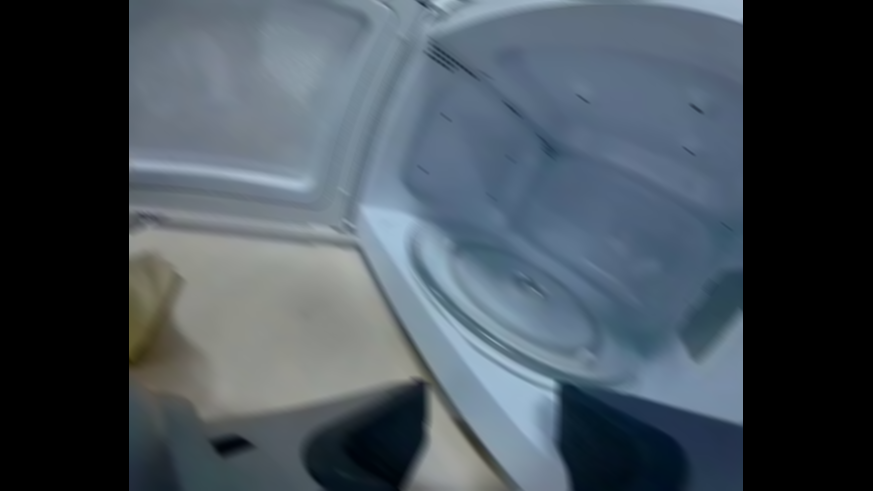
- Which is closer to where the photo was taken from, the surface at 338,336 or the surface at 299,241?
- the surface at 338,336
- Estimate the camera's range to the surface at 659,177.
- ~17.5 cm
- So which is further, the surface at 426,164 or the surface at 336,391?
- the surface at 426,164
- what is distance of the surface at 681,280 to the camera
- ~16.1 cm
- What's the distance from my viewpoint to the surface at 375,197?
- ~23.8 cm
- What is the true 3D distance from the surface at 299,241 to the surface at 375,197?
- ~9.5 cm
